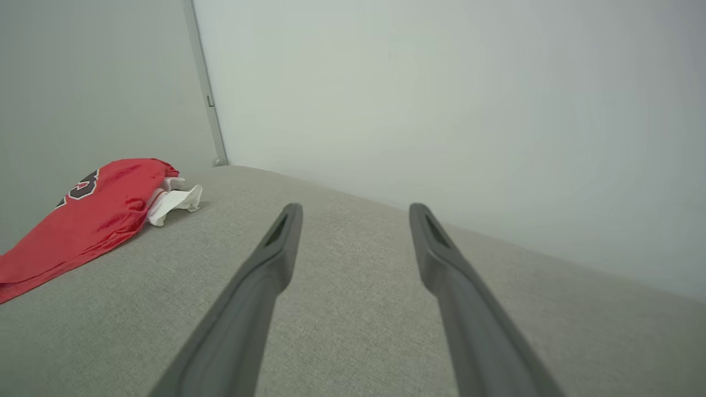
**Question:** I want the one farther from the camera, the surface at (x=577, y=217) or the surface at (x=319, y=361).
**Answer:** the surface at (x=577, y=217)

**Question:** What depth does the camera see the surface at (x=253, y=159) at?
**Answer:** 37 in

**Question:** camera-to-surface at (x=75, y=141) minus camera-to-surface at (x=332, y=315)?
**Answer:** 15 in

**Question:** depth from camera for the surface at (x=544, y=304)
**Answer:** 11 in

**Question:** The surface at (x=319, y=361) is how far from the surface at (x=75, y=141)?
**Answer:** 33 in

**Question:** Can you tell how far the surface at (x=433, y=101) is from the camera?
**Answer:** 21 in

